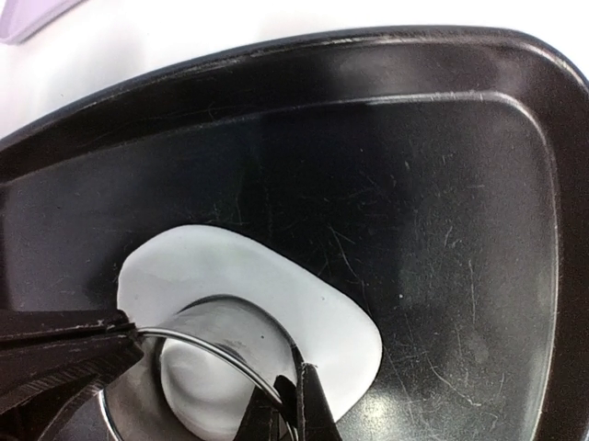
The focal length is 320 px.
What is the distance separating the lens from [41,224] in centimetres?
12.8

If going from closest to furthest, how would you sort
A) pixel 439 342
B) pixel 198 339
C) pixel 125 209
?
pixel 198 339, pixel 439 342, pixel 125 209

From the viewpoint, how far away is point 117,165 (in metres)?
0.118

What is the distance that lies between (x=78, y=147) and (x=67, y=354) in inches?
3.66

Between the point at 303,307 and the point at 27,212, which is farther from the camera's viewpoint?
the point at 27,212

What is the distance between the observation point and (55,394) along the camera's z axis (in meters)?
0.070

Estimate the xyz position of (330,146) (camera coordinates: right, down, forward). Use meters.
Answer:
(0.014, -0.025, 0.103)

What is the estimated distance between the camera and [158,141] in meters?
0.114

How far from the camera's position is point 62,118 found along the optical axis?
9.6 cm

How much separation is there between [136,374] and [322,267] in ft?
0.269

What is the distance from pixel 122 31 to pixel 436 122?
142 millimetres

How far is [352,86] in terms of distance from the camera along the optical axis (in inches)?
3.84

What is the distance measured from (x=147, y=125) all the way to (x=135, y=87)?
0.070 feet

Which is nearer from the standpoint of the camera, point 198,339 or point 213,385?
point 198,339

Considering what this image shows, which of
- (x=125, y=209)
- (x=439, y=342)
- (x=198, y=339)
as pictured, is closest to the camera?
(x=198, y=339)

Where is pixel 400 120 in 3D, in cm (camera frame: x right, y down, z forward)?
(3.8, -3.4, 9.8)

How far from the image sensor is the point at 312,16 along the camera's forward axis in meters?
0.102

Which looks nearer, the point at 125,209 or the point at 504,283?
the point at 504,283

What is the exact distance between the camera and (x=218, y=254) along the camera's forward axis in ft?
0.344

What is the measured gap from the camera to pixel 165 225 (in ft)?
0.374

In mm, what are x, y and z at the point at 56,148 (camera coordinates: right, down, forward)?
(-104, -33, 114)

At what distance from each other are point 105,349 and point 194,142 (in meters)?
0.077
